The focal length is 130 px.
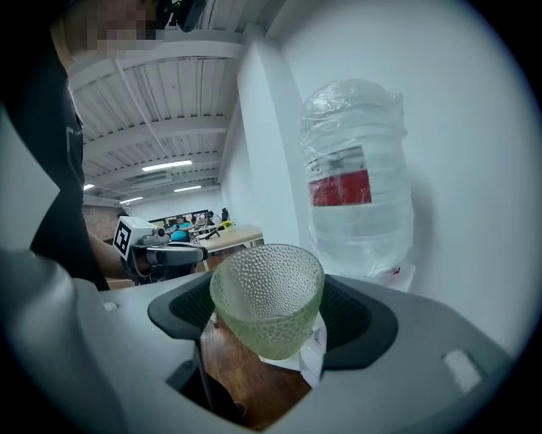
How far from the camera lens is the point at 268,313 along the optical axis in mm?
93

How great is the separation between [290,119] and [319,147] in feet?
1.87

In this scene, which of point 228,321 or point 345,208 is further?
point 345,208

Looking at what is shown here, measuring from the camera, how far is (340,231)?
0.852 ft

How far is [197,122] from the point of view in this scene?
2.09 meters

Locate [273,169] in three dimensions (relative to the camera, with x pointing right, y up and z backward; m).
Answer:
(0.010, 0.270, -0.753)

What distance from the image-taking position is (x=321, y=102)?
22.1 cm

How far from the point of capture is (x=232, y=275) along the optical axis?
86mm

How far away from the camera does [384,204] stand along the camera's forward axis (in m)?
0.19

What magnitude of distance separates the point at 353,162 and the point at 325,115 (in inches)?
4.64

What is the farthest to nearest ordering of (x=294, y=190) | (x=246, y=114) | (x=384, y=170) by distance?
1. (x=246, y=114)
2. (x=294, y=190)
3. (x=384, y=170)

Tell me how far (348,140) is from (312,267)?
0.778 ft

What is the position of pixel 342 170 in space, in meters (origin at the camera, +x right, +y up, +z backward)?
(0.137, 0.082, -0.221)

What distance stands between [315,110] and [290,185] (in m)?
0.41

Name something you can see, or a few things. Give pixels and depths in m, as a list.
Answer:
- bottle (356, 179): 0.206 m
- cup (268, 297): 0.094 m

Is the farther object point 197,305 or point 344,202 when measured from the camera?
point 344,202

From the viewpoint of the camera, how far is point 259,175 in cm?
94.8

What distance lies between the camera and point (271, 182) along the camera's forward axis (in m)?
0.81
